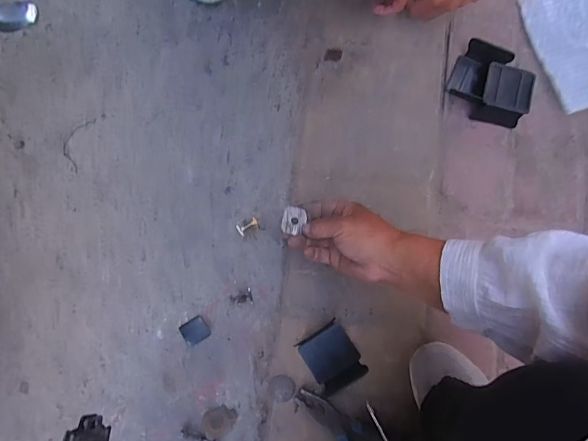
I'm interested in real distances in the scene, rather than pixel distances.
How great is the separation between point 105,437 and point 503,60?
0.654m

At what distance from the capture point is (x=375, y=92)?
58.4 centimetres

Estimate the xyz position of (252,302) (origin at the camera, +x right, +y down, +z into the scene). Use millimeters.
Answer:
(-58, 115, 551)

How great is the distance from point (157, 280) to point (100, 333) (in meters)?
0.109

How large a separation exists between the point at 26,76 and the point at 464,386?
739 millimetres

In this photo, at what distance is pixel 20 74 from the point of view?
59.8 cm

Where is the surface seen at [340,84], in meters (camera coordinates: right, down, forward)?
(0.069, -0.204, 0.585)

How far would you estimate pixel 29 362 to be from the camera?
0.556 m

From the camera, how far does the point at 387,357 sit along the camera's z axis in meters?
0.548

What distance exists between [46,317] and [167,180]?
261mm

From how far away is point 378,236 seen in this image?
0.409m

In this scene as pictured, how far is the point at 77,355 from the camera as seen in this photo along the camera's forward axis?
1.820 feet

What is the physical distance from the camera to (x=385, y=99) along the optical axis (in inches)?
22.92

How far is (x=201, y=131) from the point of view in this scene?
1.888 ft

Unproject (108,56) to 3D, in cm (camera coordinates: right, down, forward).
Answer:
(-28.2, -24.9, 59.3)

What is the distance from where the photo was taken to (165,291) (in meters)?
0.556

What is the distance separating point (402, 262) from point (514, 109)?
31.6 centimetres

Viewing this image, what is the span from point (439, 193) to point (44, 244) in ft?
1.915
